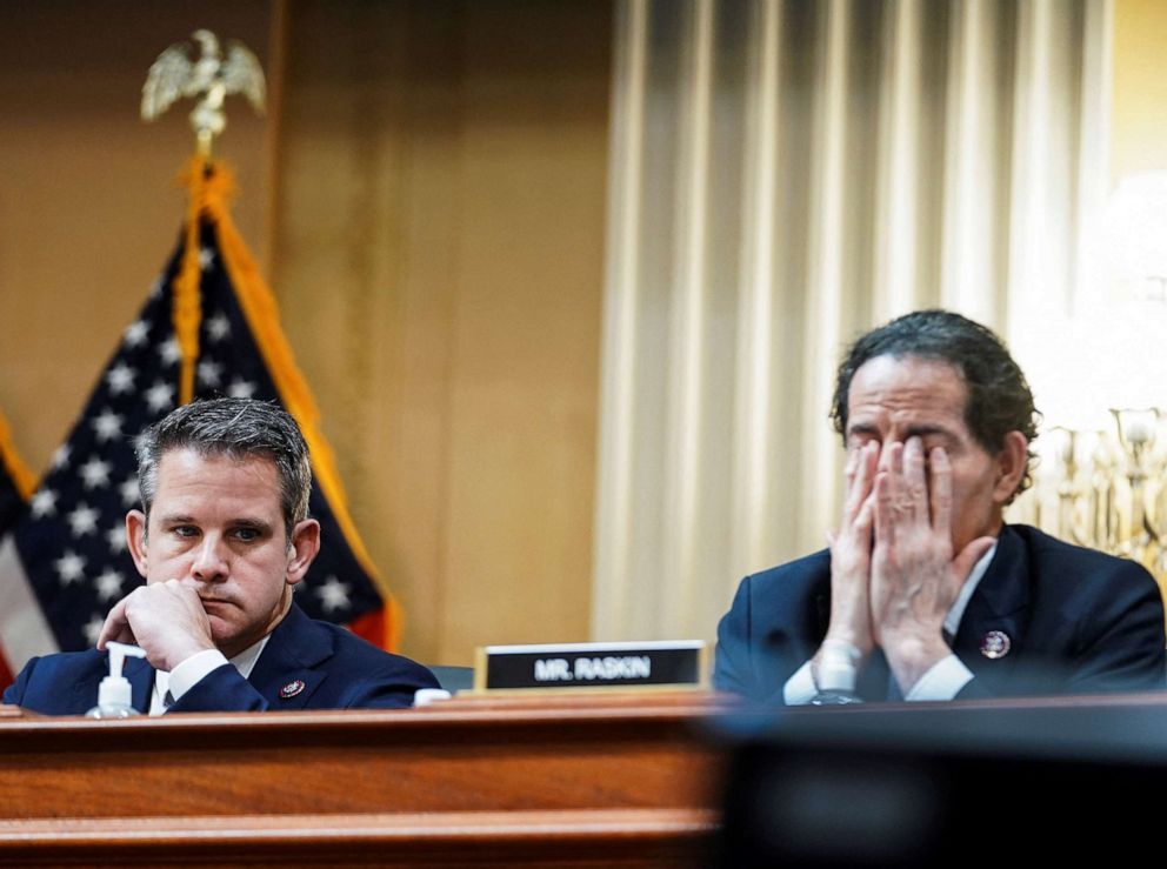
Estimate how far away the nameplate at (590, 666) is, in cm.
368.4
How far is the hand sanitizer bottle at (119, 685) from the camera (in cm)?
446.5
